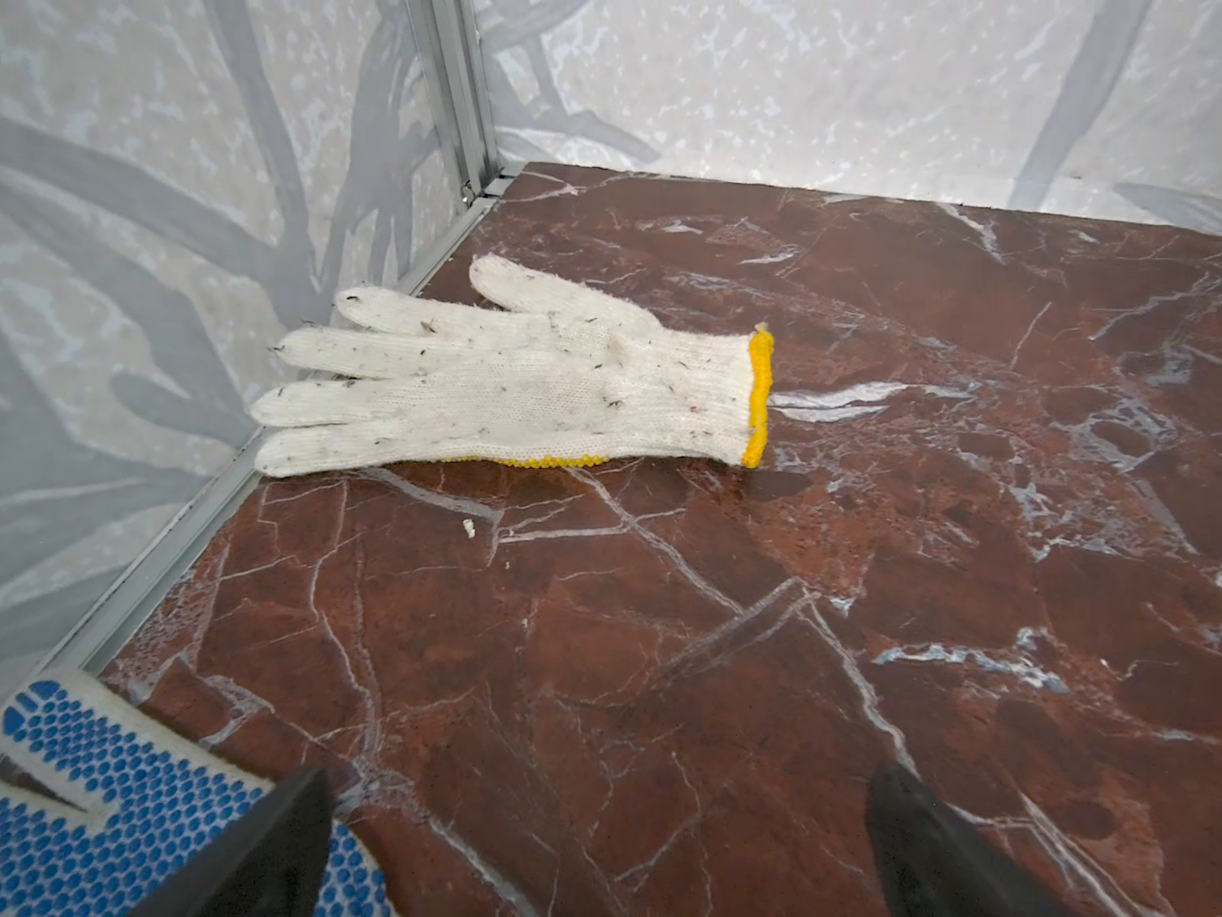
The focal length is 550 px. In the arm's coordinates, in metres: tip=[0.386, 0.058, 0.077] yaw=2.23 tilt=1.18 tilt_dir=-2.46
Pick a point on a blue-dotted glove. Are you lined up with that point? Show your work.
Blue-dotted glove: at (16, 865)
Where the gripper would land, going straight down: (608, 863)
Gap right in the picture: about -0.160 m
Gap up in the picture: about 0.000 m
Picture right, in the arm's axes = (cos(yaw), sin(yaw)) = (cos(2.23), sin(2.23)) = (-0.612, 0.790)
Picture up, in the arm's axes = (-sin(yaw), cos(yaw)) = (-0.790, -0.612)
Move = gap right * picture right + gap up * picture up = -0.160 * (-0.612, 0.790) + 0.000 * (-0.790, -0.612) = (0.098, -0.126) m
New position = tip + move = (0.386, 0.058) + (0.098, -0.126) = (0.484, -0.068) m
Distance to move = sqrt(0.098^2 + (-0.126)^2) = 0.160 m
Lined up (within 0.02 m)? 0.160 >= 0.02, so no
